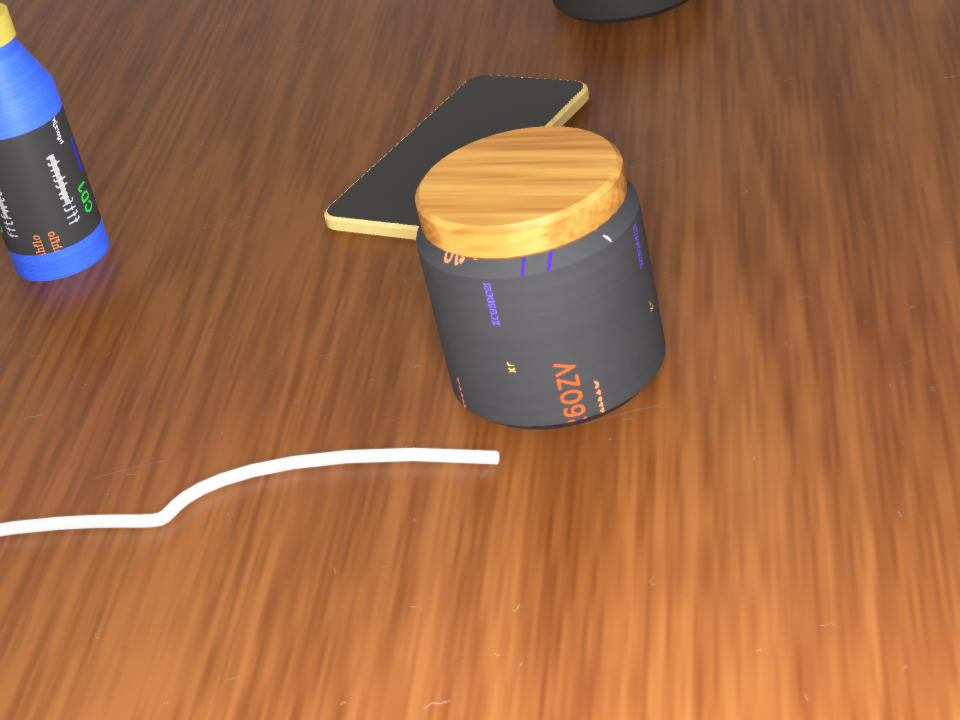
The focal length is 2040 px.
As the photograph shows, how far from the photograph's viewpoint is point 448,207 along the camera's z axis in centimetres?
78.4

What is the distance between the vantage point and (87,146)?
113.8 cm

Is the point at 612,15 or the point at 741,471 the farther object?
the point at 612,15

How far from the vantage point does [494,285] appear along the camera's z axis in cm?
77.3

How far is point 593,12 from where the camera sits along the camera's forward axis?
1.13m

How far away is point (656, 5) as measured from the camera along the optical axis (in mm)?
1123

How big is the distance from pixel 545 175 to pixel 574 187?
1.8cm

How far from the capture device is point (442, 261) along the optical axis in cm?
78.6

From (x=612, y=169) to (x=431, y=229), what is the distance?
7.3cm

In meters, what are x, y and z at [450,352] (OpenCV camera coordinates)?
(-0.012, -0.003, 0.815)

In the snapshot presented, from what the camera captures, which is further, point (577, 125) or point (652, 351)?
point (577, 125)

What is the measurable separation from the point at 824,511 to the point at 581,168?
0.16 metres

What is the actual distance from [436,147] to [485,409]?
25.0cm

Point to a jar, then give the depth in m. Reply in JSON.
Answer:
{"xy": [539, 277], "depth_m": 0.769}

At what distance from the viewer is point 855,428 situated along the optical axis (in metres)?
0.77

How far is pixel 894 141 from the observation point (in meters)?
0.95

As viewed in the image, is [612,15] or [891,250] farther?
[612,15]

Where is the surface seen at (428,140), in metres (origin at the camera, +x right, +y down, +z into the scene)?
(-0.026, -0.112, 1.037)
